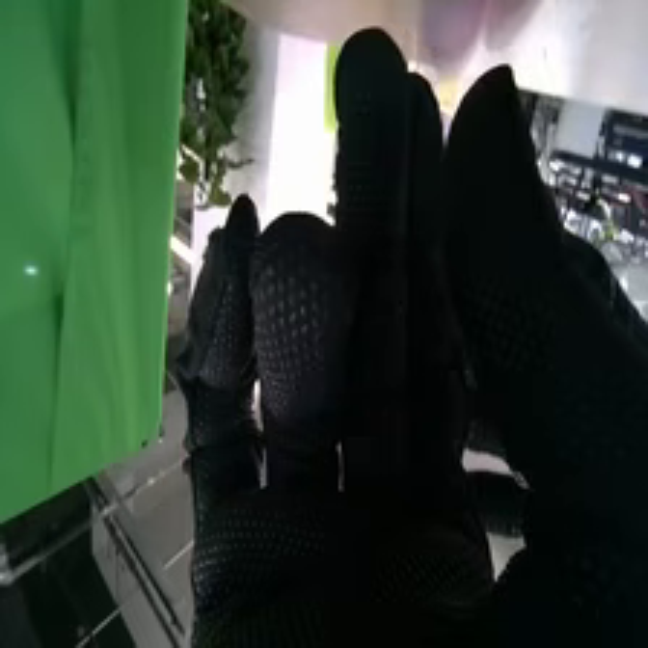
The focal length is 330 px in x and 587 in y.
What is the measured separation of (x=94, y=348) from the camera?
1.179 m

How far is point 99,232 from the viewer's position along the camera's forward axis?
108.9 cm

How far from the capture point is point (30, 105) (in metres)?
0.898

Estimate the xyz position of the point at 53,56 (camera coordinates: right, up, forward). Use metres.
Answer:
(-0.760, 0.415, 0.901)

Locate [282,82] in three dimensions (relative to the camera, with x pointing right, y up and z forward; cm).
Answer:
(-28.7, 85.8, 207.4)

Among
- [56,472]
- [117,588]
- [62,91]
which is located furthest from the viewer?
[117,588]

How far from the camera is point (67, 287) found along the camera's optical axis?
1.075m

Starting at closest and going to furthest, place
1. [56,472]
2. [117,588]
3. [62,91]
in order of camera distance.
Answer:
1. [62,91]
2. [56,472]
3. [117,588]

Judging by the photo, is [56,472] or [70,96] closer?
[70,96]

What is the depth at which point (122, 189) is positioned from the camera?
43.15 inches

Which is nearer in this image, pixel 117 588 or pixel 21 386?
pixel 21 386

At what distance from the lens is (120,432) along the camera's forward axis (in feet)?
4.404

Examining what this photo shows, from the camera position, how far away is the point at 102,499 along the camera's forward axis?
2.468 meters

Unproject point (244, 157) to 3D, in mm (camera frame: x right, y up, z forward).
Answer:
(-577, 645, 2276)

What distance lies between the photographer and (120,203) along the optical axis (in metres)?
1.102

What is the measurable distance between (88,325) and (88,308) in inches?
1.53

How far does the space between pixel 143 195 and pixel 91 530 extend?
2153 millimetres

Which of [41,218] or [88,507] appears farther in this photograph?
[88,507]

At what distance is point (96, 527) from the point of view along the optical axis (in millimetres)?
2478

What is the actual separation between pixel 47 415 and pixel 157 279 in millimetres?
448

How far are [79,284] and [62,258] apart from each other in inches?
2.75

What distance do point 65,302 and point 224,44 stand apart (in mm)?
1525

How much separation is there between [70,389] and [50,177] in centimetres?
43.7
